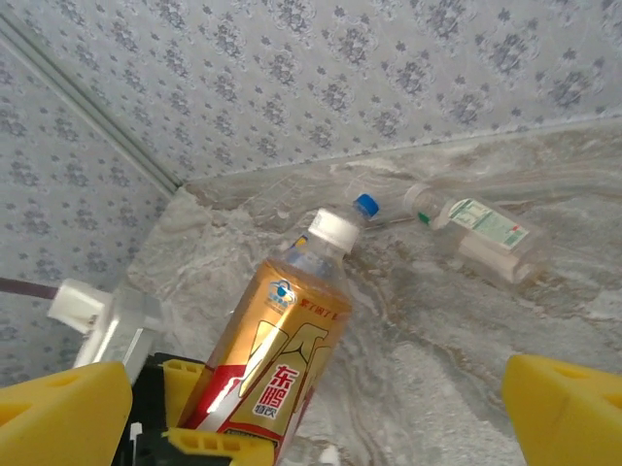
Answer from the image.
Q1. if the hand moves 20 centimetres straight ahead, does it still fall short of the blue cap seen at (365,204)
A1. Yes

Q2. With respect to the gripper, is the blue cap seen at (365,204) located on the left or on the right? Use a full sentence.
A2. In this image, the blue cap seen at (365,204) sits on the gripper's right.

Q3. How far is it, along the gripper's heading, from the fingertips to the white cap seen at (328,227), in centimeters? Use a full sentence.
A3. For the fingertips to be even with the white cap seen at (328,227), the arm must advance 14.8 centimetres.

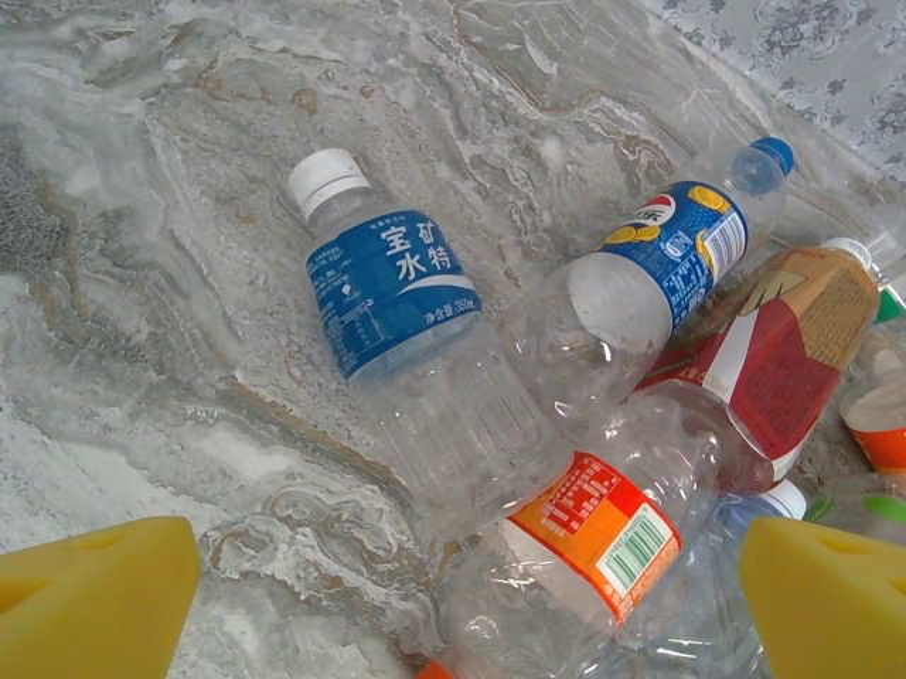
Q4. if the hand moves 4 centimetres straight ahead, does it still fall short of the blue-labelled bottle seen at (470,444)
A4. Yes

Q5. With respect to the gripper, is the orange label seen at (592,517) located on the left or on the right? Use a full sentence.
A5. In this image, the orange label seen at (592,517) sits on the gripper's right.

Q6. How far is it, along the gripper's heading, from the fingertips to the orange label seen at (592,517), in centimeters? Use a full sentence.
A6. For the fingertips to be even with the orange label seen at (592,517), the arm must advance 8.9 centimetres.

